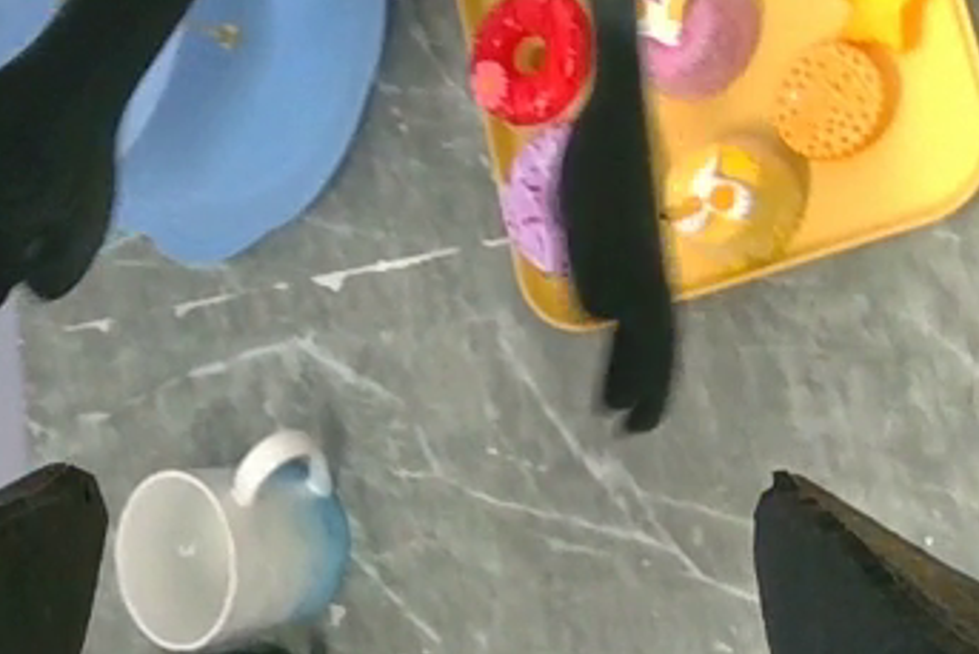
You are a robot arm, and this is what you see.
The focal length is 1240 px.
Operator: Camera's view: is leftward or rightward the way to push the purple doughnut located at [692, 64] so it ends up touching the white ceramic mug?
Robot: Leftward
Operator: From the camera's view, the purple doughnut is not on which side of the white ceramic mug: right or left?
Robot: Left
